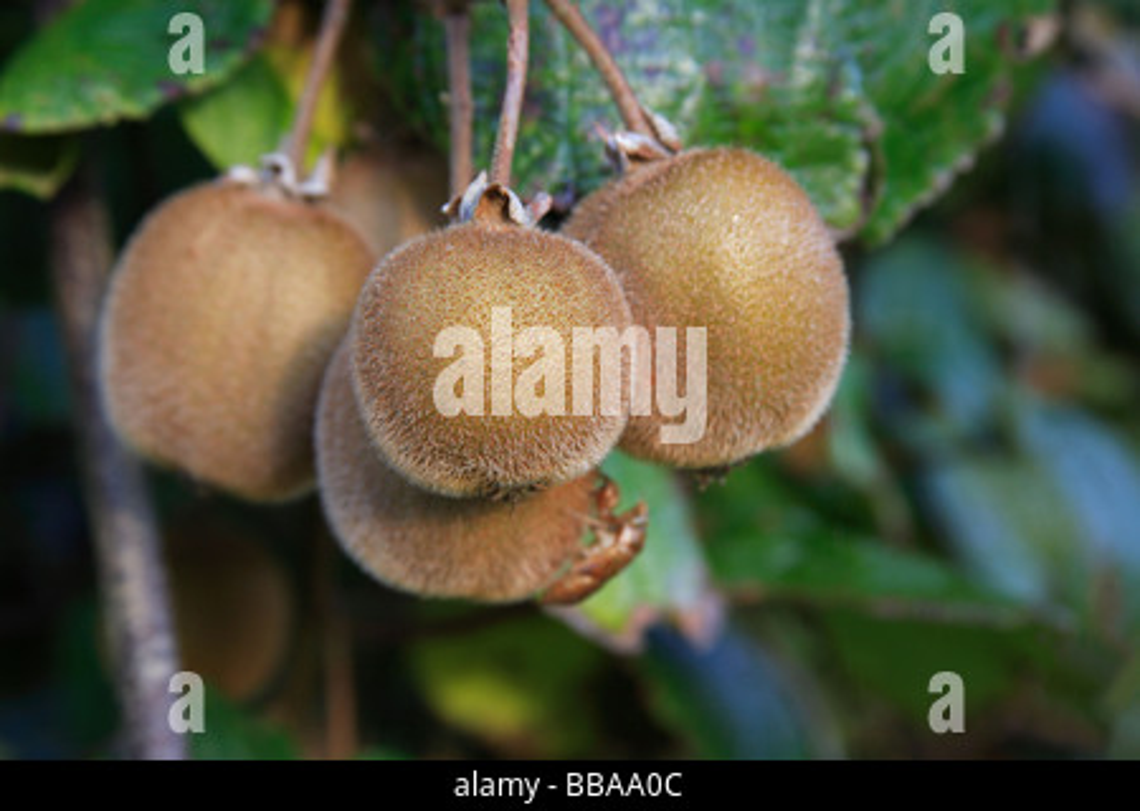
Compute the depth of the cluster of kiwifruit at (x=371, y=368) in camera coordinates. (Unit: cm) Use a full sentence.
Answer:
In this image, the depth of the cluster of kiwifruit at (x=371, y=368) is roughly 28.0 centimetres.
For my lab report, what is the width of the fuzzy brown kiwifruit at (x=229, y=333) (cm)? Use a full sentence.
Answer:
Width-wise, the fuzzy brown kiwifruit at (x=229, y=333) comes in at 5.5 centimetres.
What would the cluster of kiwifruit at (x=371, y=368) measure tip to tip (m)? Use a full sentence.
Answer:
The object referred to as the cluster of kiwifruit at (x=371, y=368) is roughly 0.126 metres long.
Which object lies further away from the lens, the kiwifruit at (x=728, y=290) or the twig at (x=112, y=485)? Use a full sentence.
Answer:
Ranking the kiwifruit at (x=728, y=290) and the twig at (x=112, y=485) by depth, the farther comes out as the twig.
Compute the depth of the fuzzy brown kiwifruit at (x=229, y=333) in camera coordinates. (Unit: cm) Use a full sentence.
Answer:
In camera coordinates, the fuzzy brown kiwifruit at (x=229, y=333) has a depth of 32.5 centimetres.
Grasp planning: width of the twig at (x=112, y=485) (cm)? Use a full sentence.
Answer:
The twig at (x=112, y=485) is roughly 1.2 centimetres across.
